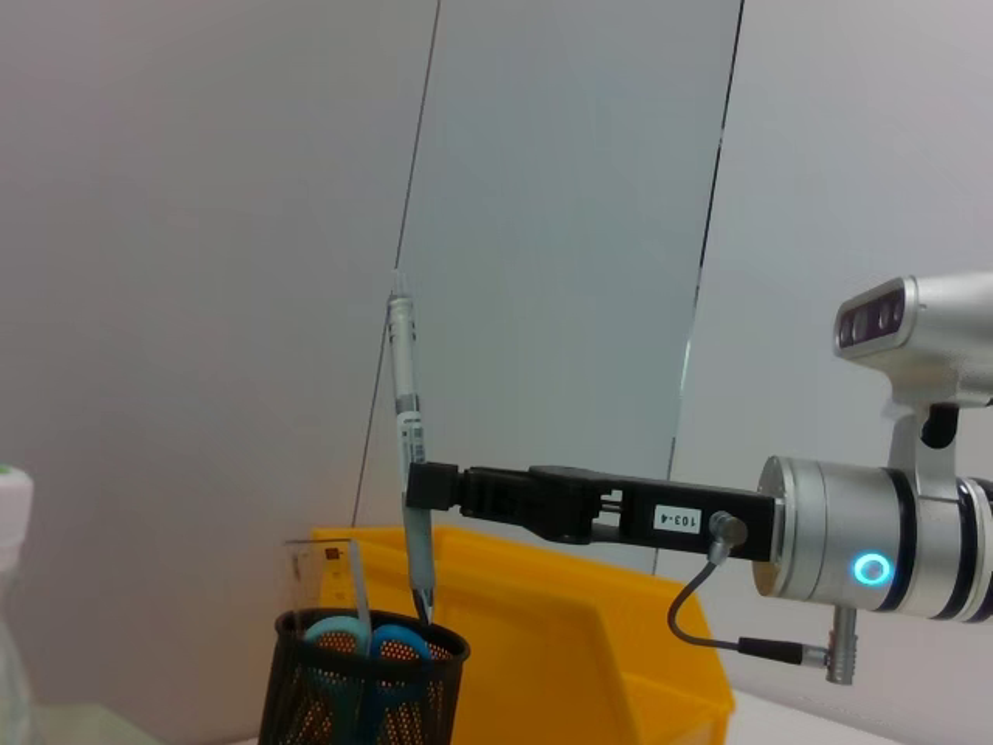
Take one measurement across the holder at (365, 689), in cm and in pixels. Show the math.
Physical size ≈ 7.5 cm
Opposite edges: (277, 637), (462, 666)
Size in pixels = sqrt((462 - 277)^2 + (666 - 637)^2) = 187 px
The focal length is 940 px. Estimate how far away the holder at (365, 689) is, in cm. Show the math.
Distance = focal length * physical size / size in pixels = 940 * 7.5 / 187 = 37.7 cm
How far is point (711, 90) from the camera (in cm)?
90.4
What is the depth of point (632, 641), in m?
0.577
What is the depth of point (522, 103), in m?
0.680
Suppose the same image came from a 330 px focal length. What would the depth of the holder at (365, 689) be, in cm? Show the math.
Distance = focal length * physical size / size in pixels = 330 * 7.5 / 187 = 13.2 cm
